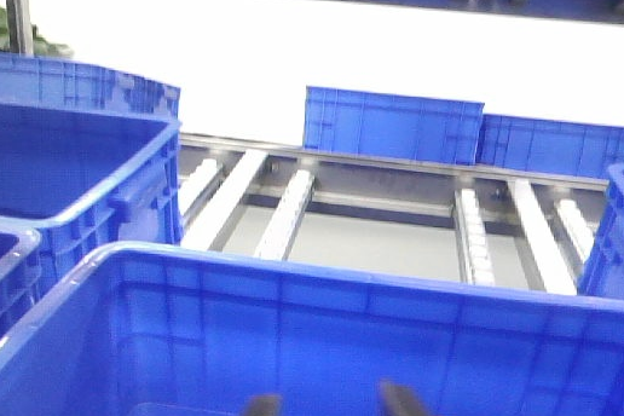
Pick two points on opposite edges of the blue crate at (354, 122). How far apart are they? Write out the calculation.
Physical span: about 42.1 cm
Edge pixels: (304, 117), (478, 134)
Span in the image = sqrt((478 - 304)^2 + (134 - 117)^2) = 175 px
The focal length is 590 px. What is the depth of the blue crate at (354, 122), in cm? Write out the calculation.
Distance = focal length * physical span / span in the image = 590 * 42.1 / 175 = 141.9 cm
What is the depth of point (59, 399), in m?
0.41
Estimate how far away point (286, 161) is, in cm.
112.9
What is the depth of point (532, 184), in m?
1.08
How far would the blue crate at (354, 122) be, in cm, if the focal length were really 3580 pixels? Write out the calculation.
Distance = focal length * physical span / span in the image = 3580 * 42.1 / 175 = 861.2 cm
